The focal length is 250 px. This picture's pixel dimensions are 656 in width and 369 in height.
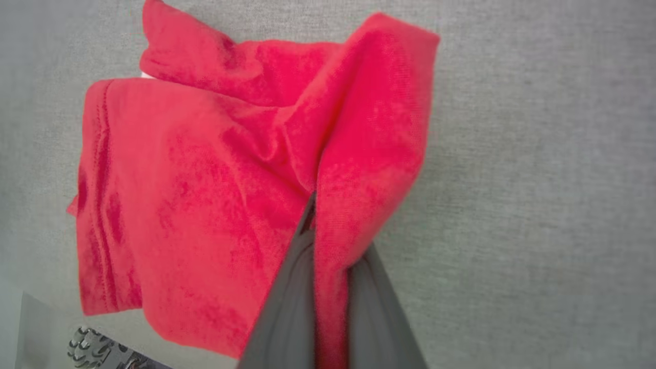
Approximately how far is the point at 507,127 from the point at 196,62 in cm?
18.3

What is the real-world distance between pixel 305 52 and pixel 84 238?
0.215 meters

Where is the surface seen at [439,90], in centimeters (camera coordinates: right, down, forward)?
(5.9, -4.8, 13.2)

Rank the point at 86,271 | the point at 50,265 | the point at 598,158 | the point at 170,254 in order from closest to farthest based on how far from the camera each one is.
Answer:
1. the point at 598,158
2. the point at 170,254
3. the point at 86,271
4. the point at 50,265

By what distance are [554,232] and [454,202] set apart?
0.158 feet

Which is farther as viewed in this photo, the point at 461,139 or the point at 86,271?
the point at 86,271

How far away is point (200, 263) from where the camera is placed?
0.146 meters

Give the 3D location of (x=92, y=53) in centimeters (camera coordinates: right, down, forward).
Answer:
(-20.3, -11.1, 20.6)

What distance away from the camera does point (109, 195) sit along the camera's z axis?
0.180 m

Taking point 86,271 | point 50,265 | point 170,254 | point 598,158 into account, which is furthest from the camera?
point 50,265

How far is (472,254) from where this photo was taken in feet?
0.416

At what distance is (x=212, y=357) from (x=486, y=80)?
0.805 feet

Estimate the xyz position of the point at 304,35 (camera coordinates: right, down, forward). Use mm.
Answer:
(-14, -90, 153)

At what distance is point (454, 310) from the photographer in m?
0.130

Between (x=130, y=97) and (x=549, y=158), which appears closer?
(x=549, y=158)

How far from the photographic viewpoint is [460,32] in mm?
131

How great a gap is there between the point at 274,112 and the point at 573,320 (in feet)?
0.615

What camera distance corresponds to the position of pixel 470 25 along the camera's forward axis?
0.427 ft

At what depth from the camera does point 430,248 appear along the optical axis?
13.2 cm

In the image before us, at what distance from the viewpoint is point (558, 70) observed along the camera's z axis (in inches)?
4.68

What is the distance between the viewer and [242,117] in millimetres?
141

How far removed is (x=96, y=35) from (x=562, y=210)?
35.7 cm

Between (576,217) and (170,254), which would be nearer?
(576,217)
